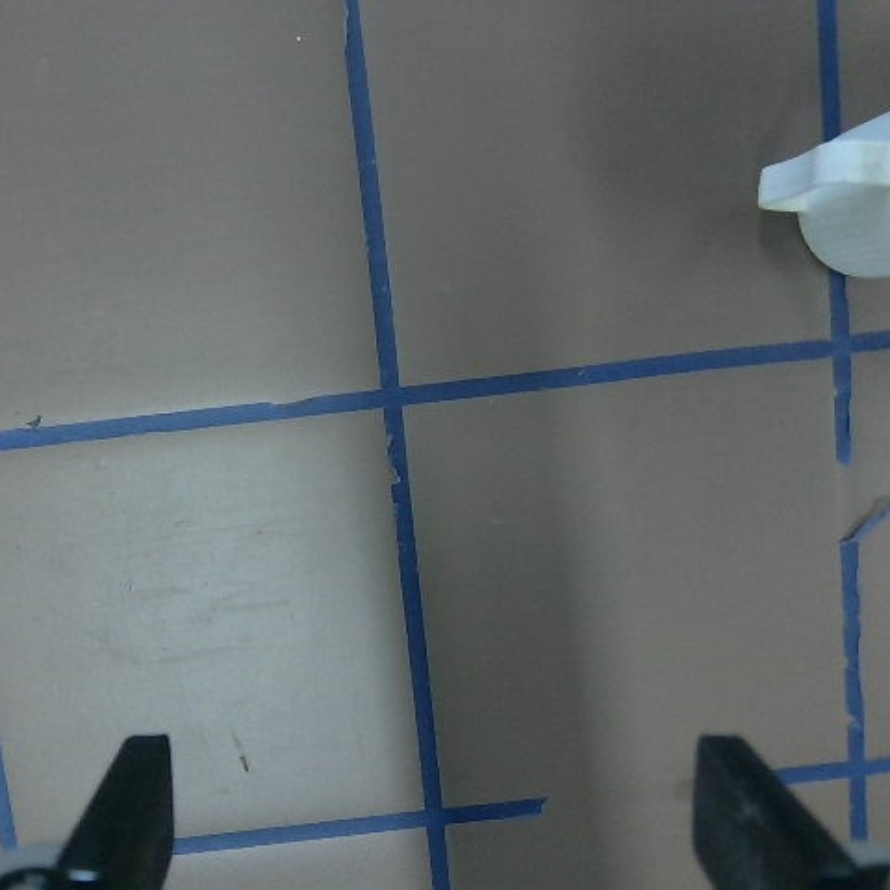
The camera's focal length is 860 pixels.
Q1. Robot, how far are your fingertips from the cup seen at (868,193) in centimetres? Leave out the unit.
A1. 33.8

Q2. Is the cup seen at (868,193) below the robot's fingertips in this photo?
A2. no

